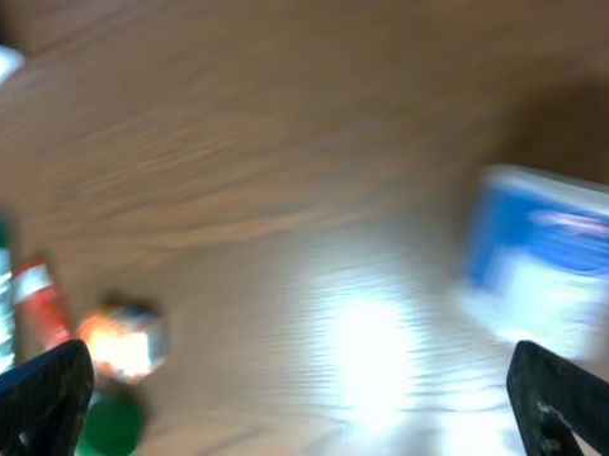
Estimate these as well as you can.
[request] So how far away from us is the point at (340, 428) in this picture?
[1] 36cm
[2] 77cm
[3] 17cm
[4] 162cm
[reply] 1
[request] how far between the point at (520, 86) and the point at (484, 279)
[1] 7cm
[2] 12cm
[reply] 2
[request] Which one is more distant from the lens: the point at (14, 80) or the point at (466, 361)?
[1] the point at (466, 361)
[2] the point at (14, 80)
[reply] 2
